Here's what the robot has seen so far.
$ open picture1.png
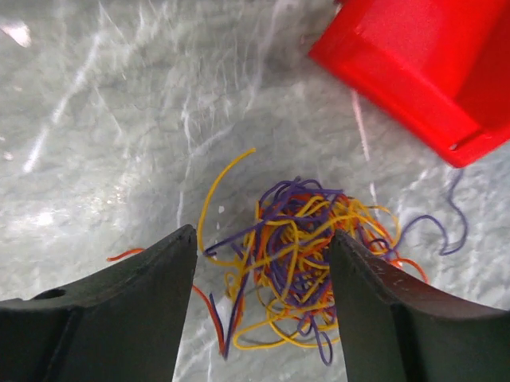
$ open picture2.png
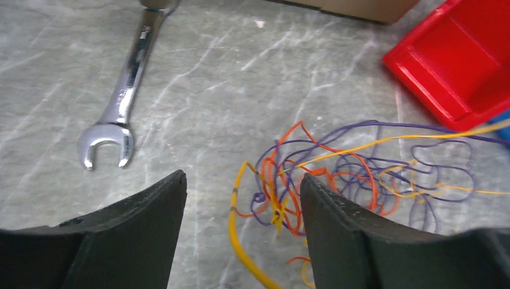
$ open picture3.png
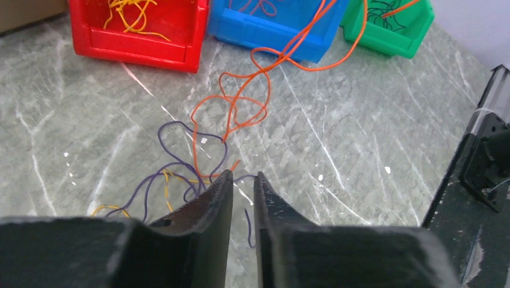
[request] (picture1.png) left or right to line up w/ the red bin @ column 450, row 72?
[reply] right
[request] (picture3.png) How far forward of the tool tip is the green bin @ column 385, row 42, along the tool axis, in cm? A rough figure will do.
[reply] 31
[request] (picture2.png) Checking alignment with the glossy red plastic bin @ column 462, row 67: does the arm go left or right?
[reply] right
